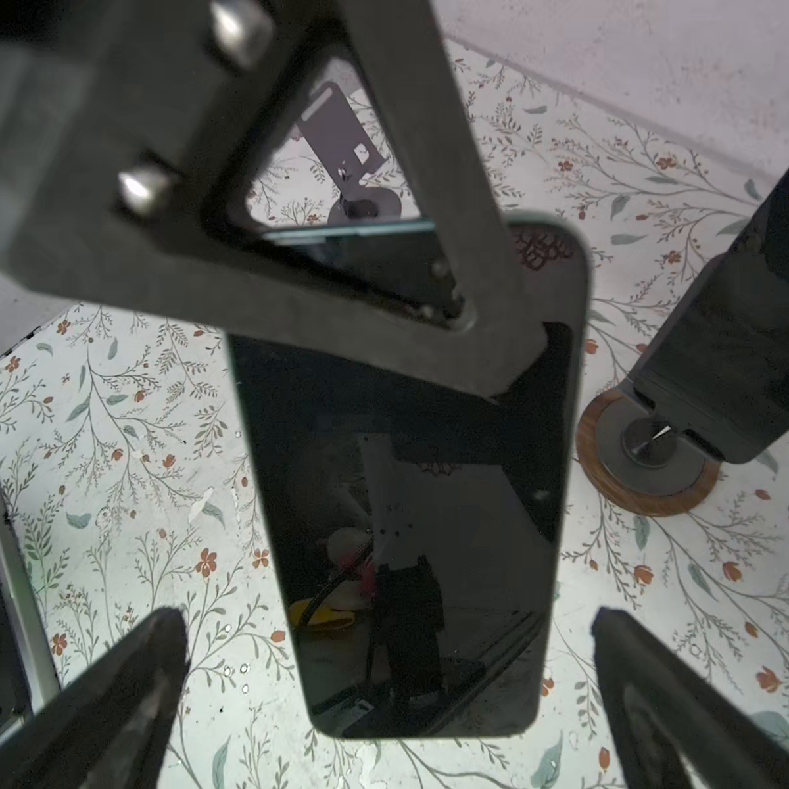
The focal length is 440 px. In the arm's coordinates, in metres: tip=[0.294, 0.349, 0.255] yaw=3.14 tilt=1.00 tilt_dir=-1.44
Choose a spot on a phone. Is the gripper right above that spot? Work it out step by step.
Phone: at (414, 512)
Where the gripper would land: (406, 637)
Offset right in the image ≈ 0.007 m
Offset up in the image ≈ 0.024 m
Image right, in the arm's axes = (cos(yaw), sin(yaw)) = (cos(3.14), sin(3.14)) = (-1.000, 0.002)
Image up, in the arm's axes = (-sin(yaw), cos(yaw)) = (-0.002, -1.000)
Move = offset right · image right + offset up · image up = 0.007 · (-1.000, 0.002) + 0.024 · (-0.002, -1.000) = (-0.007, -0.024) m
Goal = tip + move = (0.294, 0.349) + (-0.007, -0.024) = (0.287, 0.325) m
Length of the move = √((-0.007)² + (-0.024)²) = 0.025 m
Lined up (within 0.02 m)? 0.025 ≥ 0.02, so no
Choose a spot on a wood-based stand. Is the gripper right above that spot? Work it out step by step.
Wood-based stand: at (645, 472)
Where the gripper would land: (406, 637)
Offset right in the image ≈ 0.138 m
Offset up in the image ≈ 0.097 m
Image right, in the arm's axes = (cos(yaw), sin(yaw)) = (cos(3.14), sin(3.14)) = (-1.000, 0.002)
Image up, in the arm's axes = (-sin(yaw), cos(yaw)) = (-0.002, -1.000)
Move = offset right · image right + offset up · image up = 0.138 · (-1.000, 0.002) + 0.097 · (-0.002, -1.000) = (-0.138, -0.097) m
Goal = tip + move = (0.294, 0.349) + (-0.138, -0.097) = (0.156, 0.252) m
Length of the move = √((-0.138)² + (-0.097)²) = 0.169 m
Lined up (within 0.02 m)? 0.169 ≥ 0.02, so no
